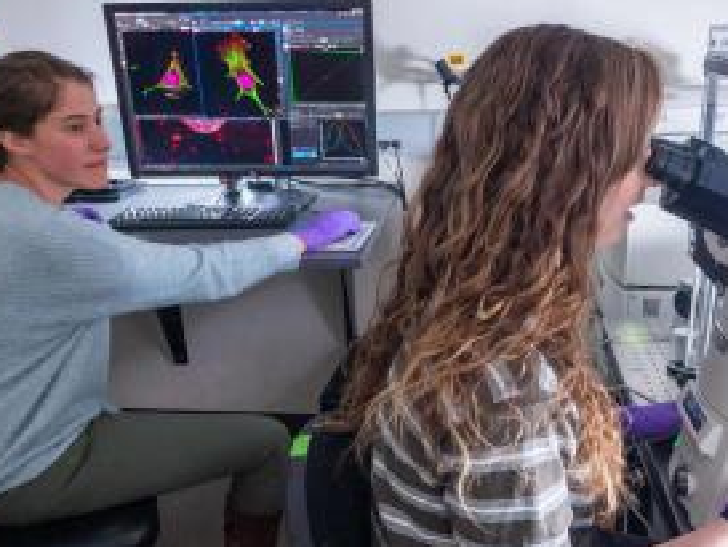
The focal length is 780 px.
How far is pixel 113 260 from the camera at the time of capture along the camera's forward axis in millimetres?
1302

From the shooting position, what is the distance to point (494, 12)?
6.69 ft

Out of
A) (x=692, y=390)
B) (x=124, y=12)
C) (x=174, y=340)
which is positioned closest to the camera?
(x=692, y=390)

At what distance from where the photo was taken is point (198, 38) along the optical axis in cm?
191

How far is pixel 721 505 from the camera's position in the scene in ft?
2.87

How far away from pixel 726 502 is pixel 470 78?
0.57 meters

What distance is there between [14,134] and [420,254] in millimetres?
830

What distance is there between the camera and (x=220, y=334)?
253 centimetres

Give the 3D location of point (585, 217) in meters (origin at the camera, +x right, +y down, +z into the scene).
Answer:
(0.22, -0.06, 0.76)

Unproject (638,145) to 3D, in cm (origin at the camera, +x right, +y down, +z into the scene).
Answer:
(28, -13, 76)

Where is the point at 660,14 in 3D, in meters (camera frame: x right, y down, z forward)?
(0.76, -0.66, 1.96)

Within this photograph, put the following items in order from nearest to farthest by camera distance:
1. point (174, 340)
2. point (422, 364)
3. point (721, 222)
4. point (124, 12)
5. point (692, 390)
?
point (422, 364), point (721, 222), point (692, 390), point (124, 12), point (174, 340)

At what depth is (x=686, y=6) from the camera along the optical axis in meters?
1.93

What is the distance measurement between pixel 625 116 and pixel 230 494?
1177 millimetres

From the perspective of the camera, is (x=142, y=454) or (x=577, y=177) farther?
(x=142, y=454)

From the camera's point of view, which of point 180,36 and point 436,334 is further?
point 180,36

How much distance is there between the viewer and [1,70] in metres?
1.33

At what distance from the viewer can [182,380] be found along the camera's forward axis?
8.56 ft

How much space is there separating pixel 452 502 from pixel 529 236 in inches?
10.5

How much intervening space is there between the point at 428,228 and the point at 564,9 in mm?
1433

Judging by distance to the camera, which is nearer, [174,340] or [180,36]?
[180,36]

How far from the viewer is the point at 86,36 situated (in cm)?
228

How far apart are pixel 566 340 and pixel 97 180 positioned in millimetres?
969
